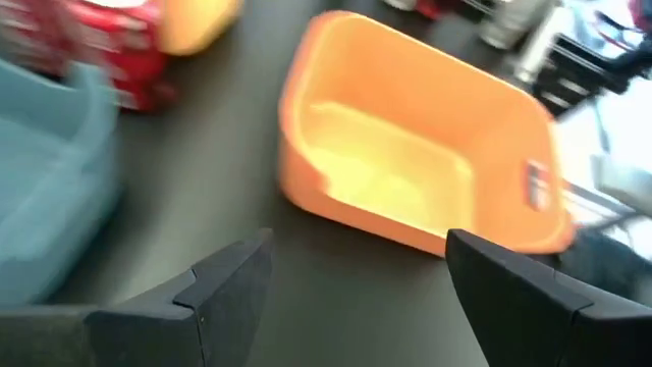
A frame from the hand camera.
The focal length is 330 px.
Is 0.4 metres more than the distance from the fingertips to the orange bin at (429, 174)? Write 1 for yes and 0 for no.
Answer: 1
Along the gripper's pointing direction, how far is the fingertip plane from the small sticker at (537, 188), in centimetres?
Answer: 22.6
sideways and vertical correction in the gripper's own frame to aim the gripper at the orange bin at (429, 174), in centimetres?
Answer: 11.8 to the right, then 7.6 down
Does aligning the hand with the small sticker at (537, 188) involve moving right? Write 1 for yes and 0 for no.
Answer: 1
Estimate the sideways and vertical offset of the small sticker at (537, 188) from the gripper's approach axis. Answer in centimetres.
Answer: 20.7 to the right, then 6.3 down
